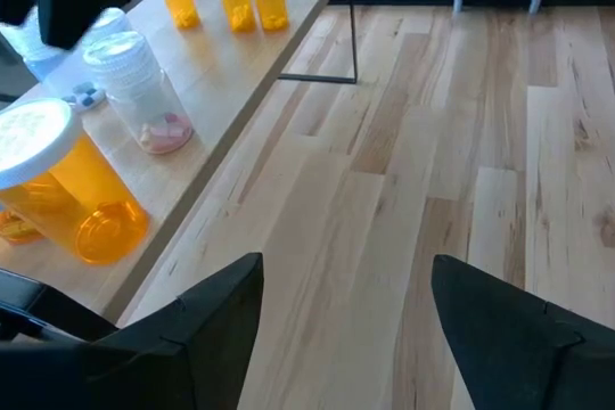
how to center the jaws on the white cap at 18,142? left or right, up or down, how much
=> 4.7 inches to the left, 1.3 inches up
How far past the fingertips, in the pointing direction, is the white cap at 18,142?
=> Approximately 1.4 inches
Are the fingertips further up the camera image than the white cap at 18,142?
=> No
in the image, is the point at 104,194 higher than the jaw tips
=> Yes
